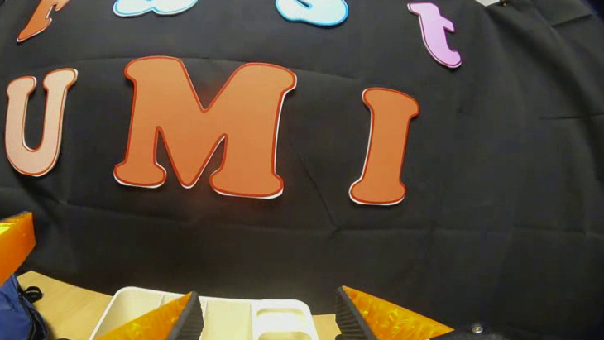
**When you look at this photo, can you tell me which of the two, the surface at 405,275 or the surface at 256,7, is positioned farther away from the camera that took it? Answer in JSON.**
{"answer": "surface at 405,275"}

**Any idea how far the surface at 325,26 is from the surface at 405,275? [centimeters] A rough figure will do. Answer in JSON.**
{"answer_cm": 77}

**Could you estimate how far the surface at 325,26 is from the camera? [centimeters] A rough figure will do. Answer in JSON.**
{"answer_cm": 54}

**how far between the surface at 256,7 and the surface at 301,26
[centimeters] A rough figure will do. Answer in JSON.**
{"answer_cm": 12}

